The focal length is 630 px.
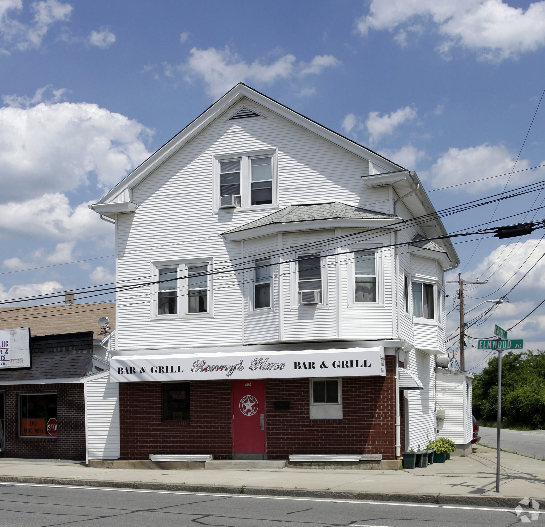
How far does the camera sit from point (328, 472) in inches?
617

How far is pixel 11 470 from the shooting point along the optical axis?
57.5 feet

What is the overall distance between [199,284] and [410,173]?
7.02 metres

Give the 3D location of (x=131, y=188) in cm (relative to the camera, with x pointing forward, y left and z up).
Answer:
(2030, 455, 243)

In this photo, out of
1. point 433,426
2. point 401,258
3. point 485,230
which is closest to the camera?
point 485,230

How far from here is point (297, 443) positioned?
55.7 feet

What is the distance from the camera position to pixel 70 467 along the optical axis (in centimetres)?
1822

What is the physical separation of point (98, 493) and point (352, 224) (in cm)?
911

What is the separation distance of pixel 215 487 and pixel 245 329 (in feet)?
18.5

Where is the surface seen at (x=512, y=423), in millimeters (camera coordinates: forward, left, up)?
(48156, -18398, -12330)

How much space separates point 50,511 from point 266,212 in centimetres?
1050

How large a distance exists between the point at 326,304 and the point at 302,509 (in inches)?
273

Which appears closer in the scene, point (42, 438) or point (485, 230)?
point (485, 230)

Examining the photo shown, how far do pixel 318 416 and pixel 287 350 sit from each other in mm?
1973

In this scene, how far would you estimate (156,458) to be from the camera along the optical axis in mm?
18094

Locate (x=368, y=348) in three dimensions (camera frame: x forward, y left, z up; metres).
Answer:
(16.05, -2.46, -2.19)

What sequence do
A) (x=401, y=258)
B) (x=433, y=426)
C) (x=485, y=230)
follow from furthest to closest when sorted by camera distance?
(x=433, y=426) → (x=401, y=258) → (x=485, y=230)

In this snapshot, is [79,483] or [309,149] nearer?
[79,483]

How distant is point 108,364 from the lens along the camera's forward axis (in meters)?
20.8

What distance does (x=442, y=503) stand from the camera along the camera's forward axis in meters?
11.2

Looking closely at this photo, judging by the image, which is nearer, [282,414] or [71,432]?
[282,414]

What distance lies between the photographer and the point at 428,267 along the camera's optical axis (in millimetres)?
20406

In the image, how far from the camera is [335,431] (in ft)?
54.7
